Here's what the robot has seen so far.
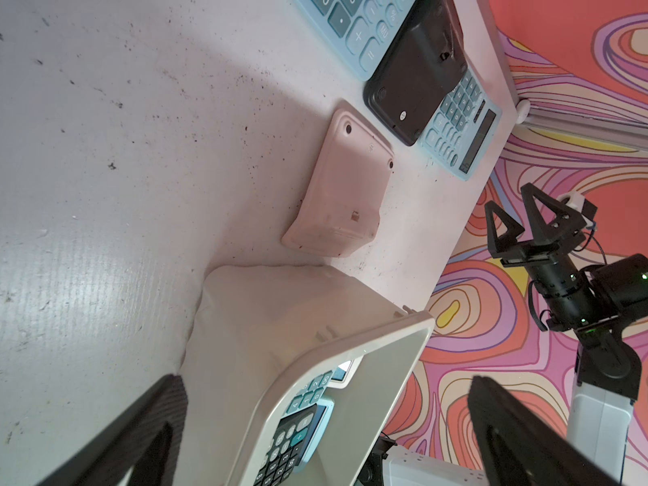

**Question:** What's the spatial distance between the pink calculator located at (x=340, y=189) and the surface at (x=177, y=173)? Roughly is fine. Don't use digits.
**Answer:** one hundred forty-six millimetres

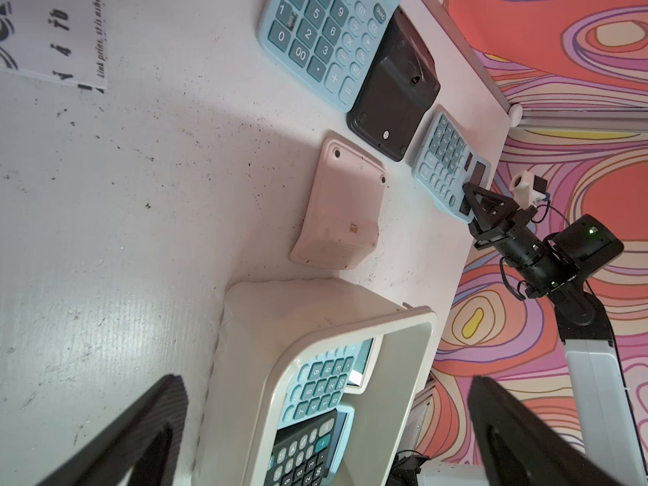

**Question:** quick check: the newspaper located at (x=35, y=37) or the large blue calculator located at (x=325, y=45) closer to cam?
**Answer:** the newspaper

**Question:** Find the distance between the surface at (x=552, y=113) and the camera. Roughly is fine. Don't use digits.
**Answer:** five hundred ninety-seven millimetres

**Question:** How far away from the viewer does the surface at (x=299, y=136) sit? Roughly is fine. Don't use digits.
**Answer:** two hundred ninety-one millimetres

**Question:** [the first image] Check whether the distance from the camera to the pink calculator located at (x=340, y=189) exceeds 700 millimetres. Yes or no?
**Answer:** no

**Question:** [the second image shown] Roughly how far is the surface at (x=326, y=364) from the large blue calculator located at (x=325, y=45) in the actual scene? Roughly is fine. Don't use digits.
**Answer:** two hundred ninety-nine millimetres

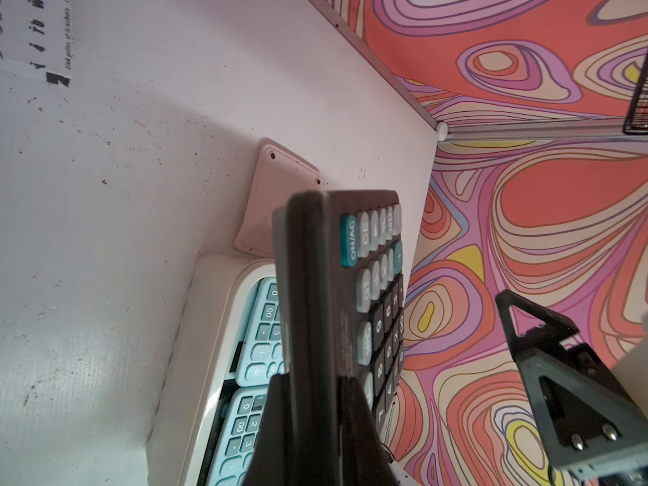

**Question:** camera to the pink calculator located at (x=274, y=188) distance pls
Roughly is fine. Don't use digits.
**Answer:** three hundred seventy-nine millimetres

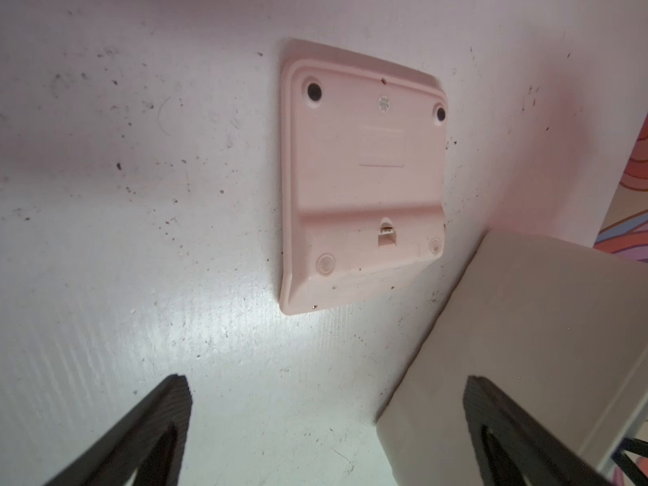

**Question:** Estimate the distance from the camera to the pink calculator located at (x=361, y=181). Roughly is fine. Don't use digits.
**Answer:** one hundred sixty millimetres

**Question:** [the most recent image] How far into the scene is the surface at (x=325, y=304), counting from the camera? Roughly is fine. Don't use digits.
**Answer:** one hundred ninety-five millimetres

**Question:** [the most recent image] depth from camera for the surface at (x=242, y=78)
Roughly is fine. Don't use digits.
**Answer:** one hundred thirty-four millimetres

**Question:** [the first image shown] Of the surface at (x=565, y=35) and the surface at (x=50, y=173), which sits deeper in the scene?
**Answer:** the surface at (x=565, y=35)

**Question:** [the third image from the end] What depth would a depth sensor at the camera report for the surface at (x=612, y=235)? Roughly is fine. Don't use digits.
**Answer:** three hundred seventy-one millimetres

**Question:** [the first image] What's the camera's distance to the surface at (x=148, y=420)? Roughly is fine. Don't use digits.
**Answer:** seventy-four millimetres

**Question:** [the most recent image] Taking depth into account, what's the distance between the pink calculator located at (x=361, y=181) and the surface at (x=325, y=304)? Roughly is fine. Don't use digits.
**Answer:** eighty-six millimetres

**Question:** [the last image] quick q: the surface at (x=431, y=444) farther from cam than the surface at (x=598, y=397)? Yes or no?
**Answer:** yes

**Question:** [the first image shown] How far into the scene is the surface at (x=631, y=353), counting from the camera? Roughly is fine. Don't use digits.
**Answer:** three hundred thirty-one millimetres

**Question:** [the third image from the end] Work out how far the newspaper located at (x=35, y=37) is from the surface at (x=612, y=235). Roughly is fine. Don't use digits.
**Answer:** six hundred fourteen millimetres

